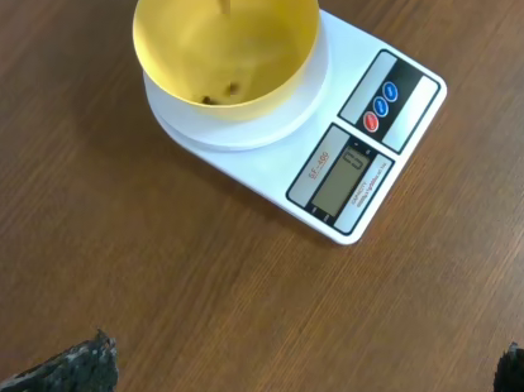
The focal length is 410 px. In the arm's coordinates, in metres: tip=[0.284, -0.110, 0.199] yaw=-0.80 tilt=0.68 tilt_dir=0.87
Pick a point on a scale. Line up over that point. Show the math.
Scale: pixel (318, 156)
Spot straight below the gripper: (332, 330)
Error right in the image ~ -0.010 m
Error up in the image ~ 0.126 m
Image right, in the arm's axes = (cos(yaw), sin(yaw)) = (cos(-0.80), sin(-0.80)) = (0.697, -0.717)
Image up, in the arm's axes = (-sin(yaw), cos(yaw)) = (0.717, 0.697)
Move = error right * image right + error up * image up = -0.010 * (0.697, -0.717) + 0.126 * (0.717, 0.697) = (0.083, 0.095) m
Goal = tip + move = (0.284, -0.110) + (0.083, 0.095) = (0.367, -0.015) m
Length of the move = sqrt(0.083**2 + 0.095**2) = 0.126 m
Lined up before the move (within 0.02 m)? 0.126 >= 0.02, so no
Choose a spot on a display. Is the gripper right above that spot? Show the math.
Display: pixel (332, 195)
Spot straight below the gripper: (332, 330)
Error right in the image ~ 0.001 m
Error up in the image ~ 0.097 m
Image right, in the arm's axes = (cos(yaw), sin(yaw)) = (cos(-0.80), sin(-0.80)) = (0.697, -0.717)
Image up, in the arm's axes = (-sin(yaw), cos(yaw)) = (0.717, 0.697)
Move = error right * image right + error up * image up = 0.001 * (0.697, -0.717) + 0.097 * (0.717, 0.697) = (0.070, 0.067) m
Goal = tip + move = (0.284, -0.110) + (0.070, 0.067) = (0.354, -0.043) m
Length of the move = sqrt(0.070**2 + 0.067**2) = 0.097 m
Lined up (within 0.02 m)? 0.097 >= 0.02, so no
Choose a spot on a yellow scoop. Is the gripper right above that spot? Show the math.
Yellow scoop: pixel (223, 57)
Spot straight below the gripper: (332, 330)
Error right in the image ~ -0.079 m
Error up in the image ~ 0.197 m
Image right, in the arm's axes = (cos(yaw), sin(yaw)) = (cos(-0.80), sin(-0.80)) = (0.697, -0.717)
Image up, in the arm's axes = (-sin(yaw), cos(yaw)) = (0.717, 0.697)
Move = error right * image right + error up * image up = -0.079 * (0.697, -0.717) + 0.197 * (0.717, 0.697) = (0.086, 0.194) m
Goal = tip + move = (0.284, -0.110) + (0.086, 0.194) = (0.370, 0.084) m
Length of the move = sqrt(0.086**2 + 0.194**2) = 0.212 m
Lined up (within 0.02 m)? 0.212 >= 0.02, so no
